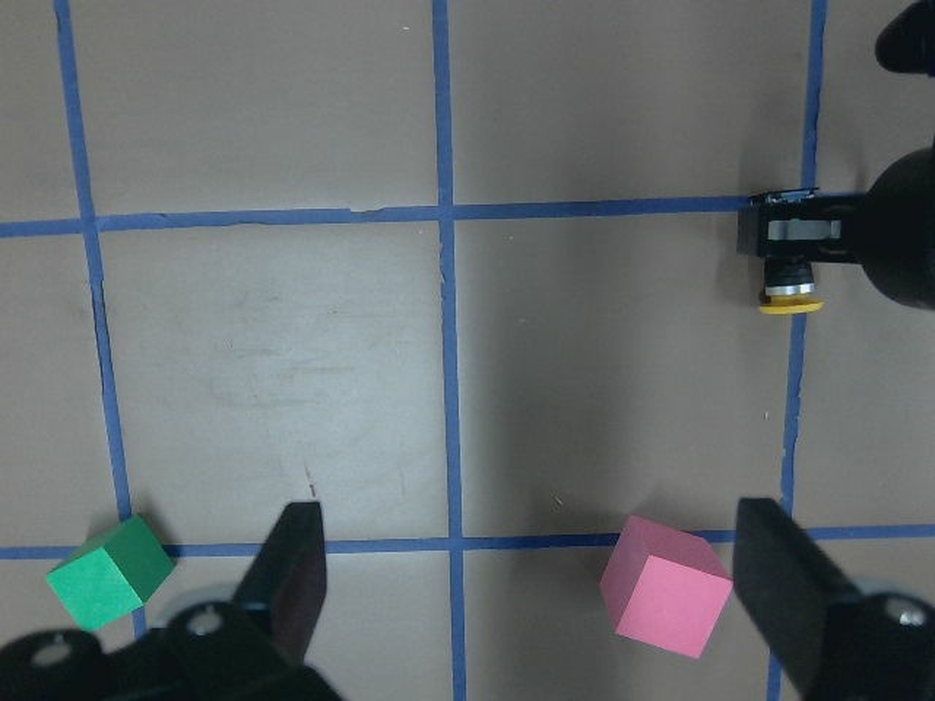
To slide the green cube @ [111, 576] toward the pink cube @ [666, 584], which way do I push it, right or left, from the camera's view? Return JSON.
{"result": "right"}
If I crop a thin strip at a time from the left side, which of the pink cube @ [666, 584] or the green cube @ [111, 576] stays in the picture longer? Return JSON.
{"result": "the pink cube"}
